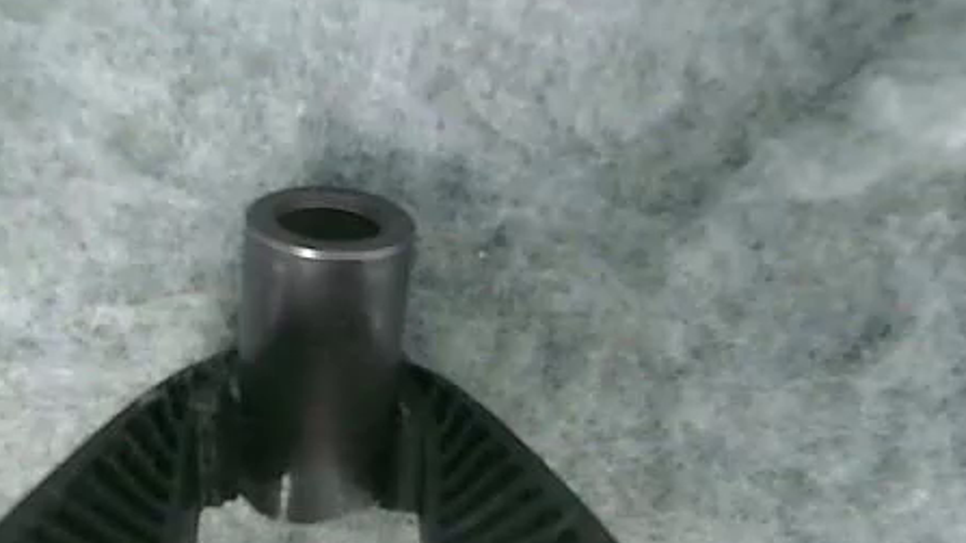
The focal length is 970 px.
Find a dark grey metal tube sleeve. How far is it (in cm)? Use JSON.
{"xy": [327, 252], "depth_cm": 9.9}
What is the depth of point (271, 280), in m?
0.10
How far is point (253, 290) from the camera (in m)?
0.10
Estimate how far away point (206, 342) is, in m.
0.12
